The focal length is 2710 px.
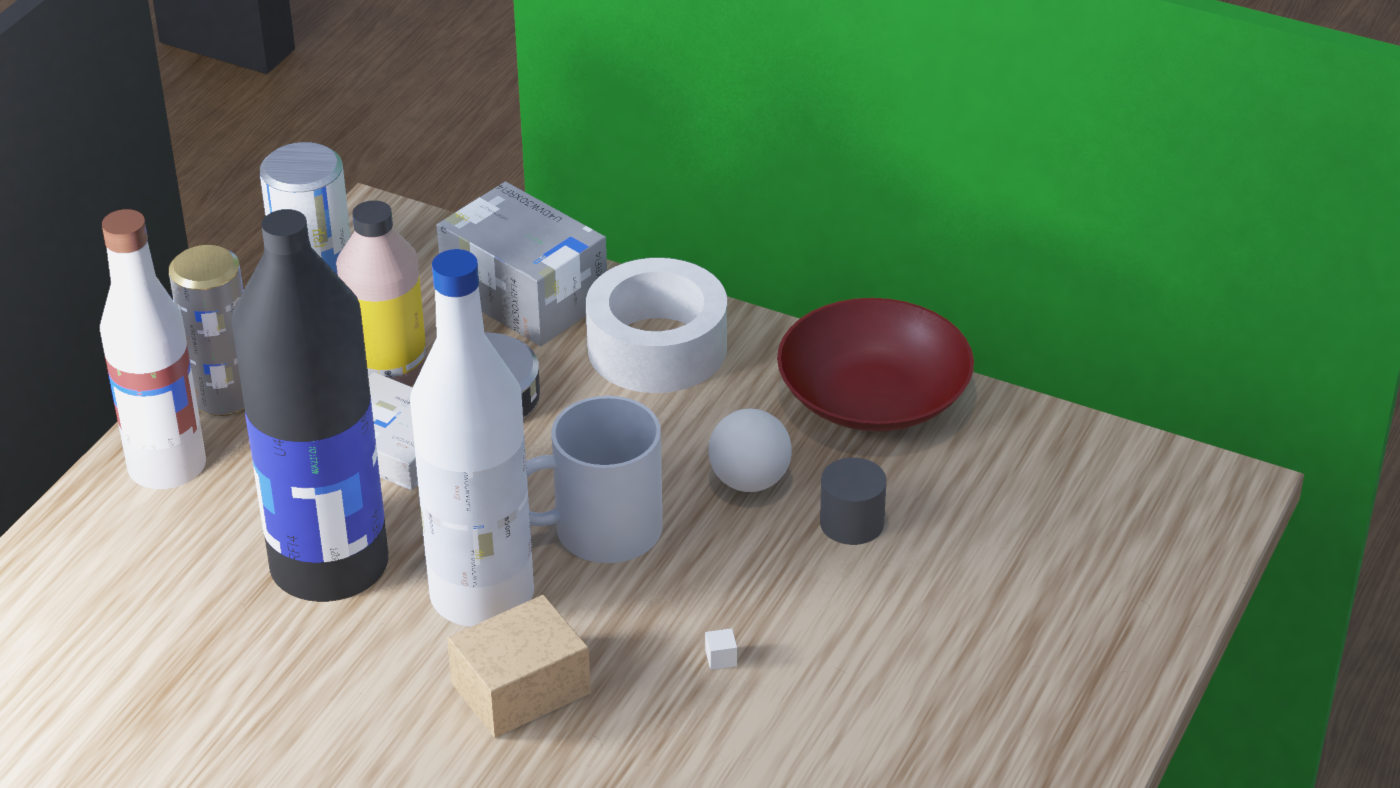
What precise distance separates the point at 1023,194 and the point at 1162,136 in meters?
0.15

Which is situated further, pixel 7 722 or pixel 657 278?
pixel 657 278

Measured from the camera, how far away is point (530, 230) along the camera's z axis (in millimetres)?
2195

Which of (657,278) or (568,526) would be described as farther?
(657,278)

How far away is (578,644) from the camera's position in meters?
1.87

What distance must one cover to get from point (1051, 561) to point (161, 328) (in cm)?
67.3

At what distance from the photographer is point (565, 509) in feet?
6.51

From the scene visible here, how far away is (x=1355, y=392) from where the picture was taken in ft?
7.78

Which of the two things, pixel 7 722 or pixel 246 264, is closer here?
pixel 7 722

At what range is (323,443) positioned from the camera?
73.75 inches

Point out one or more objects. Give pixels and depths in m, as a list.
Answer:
- bottle (148, 363): 1.983 m

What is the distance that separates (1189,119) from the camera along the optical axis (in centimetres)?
228.2

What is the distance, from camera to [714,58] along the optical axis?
2482 mm

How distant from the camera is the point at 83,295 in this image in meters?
2.41

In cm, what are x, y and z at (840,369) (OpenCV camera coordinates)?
(11.2, -1.9, 215.8)

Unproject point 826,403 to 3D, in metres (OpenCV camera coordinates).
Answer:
(0.099, 0.007, 2.127)

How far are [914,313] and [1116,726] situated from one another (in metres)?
0.43

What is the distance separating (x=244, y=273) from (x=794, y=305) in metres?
1.15
